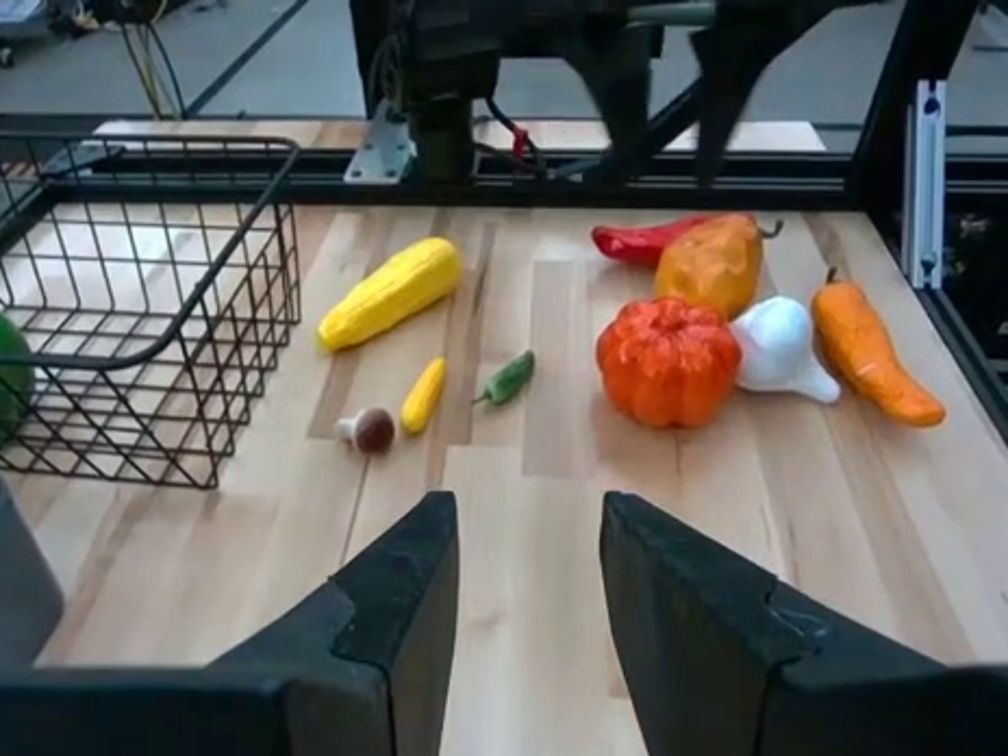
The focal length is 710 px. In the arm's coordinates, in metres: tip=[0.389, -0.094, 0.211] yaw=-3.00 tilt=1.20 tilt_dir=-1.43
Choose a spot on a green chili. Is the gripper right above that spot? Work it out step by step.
Green chili: at (505, 376)
Where the gripper would land: below the picture
Error right in the picture ≈ 0.012 m
Error up in the picture ≈ 0.266 m
Picture right, in the arm's axes = (cos(yaw), sin(yaw)) = (cos(-3.00), sin(-3.00)) = (-0.990, -0.141)
Picture up, in the arm's axes = (-sin(yaw), cos(yaw)) = (0.141, -0.990)
Move = error right × picture right + error up × picture up = 0.012 × (-0.990, -0.141) + 0.266 × (0.141, -0.990) = (0.026, -0.265) m
New position = tip + move = (0.389, -0.094) + (0.026, -0.265) = (0.415, -0.359) m
Distance to move = √(0.026² + (-0.265)²) = 0.266 m
Lined up (within 0.02 m)? 0.266 ≥ 0.02, so no
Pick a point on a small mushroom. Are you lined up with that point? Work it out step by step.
Small mushroom: at (370, 426)
Where the gripper would land: below the picture
Error right in the picture ≈ -0.067 m
Error up in the picture ≈ 0.219 m
Picture right, in the arm's axes = (cos(yaw), sin(yaw)) = (cos(-3.00), sin(-3.00)) = (-0.990, -0.141)
Picture up, in the arm's axes = (-sin(yaw), cos(yaw)) = (0.141, -0.990)
Move = error right × picture right + error up × picture up = -0.067 × (-0.990, -0.141) + 0.219 × (0.141, -0.990) = (0.097, -0.207) m
New position = tip + move = (0.389, -0.094) + (0.097, -0.207) = (0.486, -0.301) m
Distance to move = √(0.097² + (-0.207)²) = 0.229 m
Lined up (within 0.02 m)? 0.229 ≥ 0.02, so no
